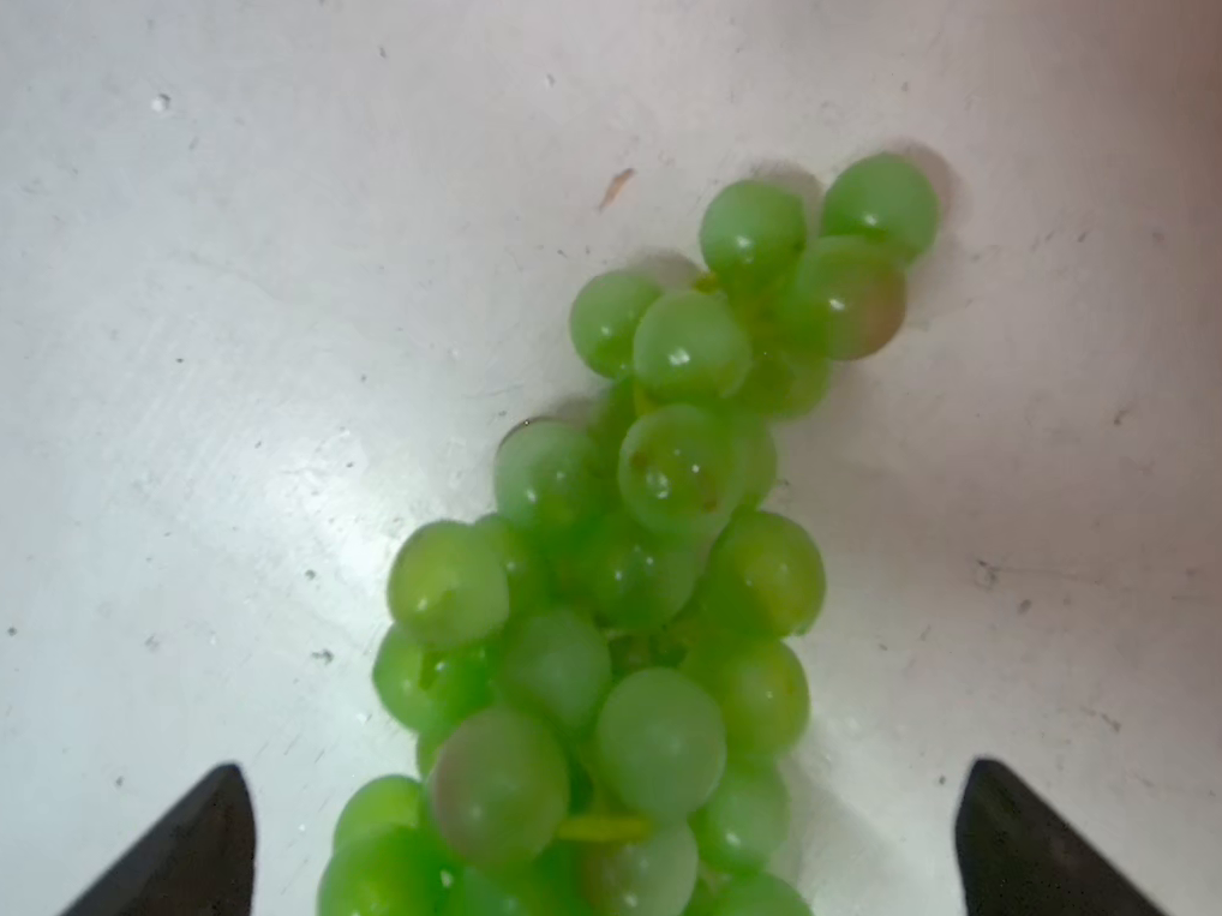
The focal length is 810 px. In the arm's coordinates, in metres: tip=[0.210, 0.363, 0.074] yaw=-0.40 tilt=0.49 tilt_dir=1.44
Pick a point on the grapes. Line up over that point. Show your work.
Grapes: at (658, 604)
Spot straight below the gripper: (613, 740)
Offset right in the image ≈ 0.005 m
Offset up in the image ≈ 0.013 m
Image right, in the arm's axes = (cos(yaw), sin(yaw)) = (cos(-0.40), sin(-0.40)) = (0.921, -0.389)
Image up, in the arm's axes = (-sin(yaw), cos(yaw)) = (0.389, 0.921)
Move = offset right × image right + offset up × image up = 0.005 × (0.921, -0.389) + 0.013 × (0.389, 0.921) = (0.010, 0.010) m
New position = tip + move = (0.210, 0.363) + (0.010, 0.010) = (0.220, 0.373) m
Length of the move = √(0.010² + 0.010²) = 0.014 m
Lined up before moving (within 0.02 m)? 0.014 < 0.02, so yes
